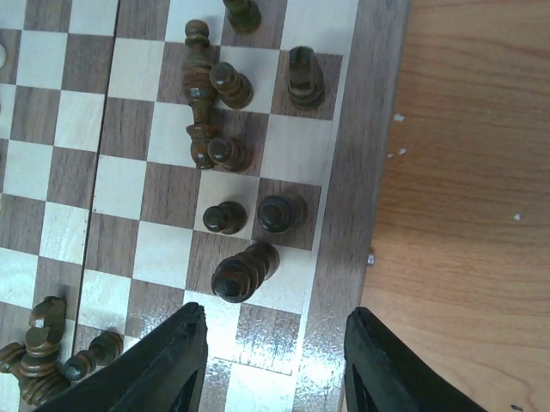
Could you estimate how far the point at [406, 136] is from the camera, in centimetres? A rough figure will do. ~17 cm.
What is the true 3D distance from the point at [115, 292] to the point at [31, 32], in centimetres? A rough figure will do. ~15 cm.
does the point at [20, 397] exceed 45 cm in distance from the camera No.
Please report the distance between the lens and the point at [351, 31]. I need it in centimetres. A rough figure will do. ~15 cm.
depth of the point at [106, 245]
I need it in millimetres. ~176 mm.
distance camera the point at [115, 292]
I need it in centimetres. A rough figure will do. ~18 cm.
